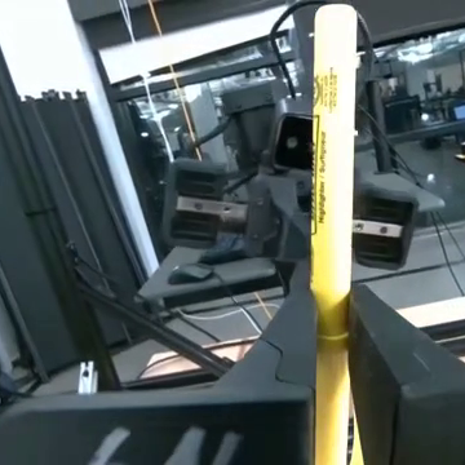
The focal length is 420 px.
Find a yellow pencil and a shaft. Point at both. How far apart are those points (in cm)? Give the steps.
Yellow pencil: at (333, 155), depth ≈ 10.1 cm
Shaft: at (332, 278), depth ≈ 10.2 cm
Gap across the image ≈ 3.0 cm
Depth gap = 10.2 − 10.1 = 0.1 cm
Total distance = √(gap across the image² + depth gap²) = √(3.0² + 0.1²) = 3.0 cm
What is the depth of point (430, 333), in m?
0.693
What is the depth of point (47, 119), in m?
2.859
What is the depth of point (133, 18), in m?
3.305
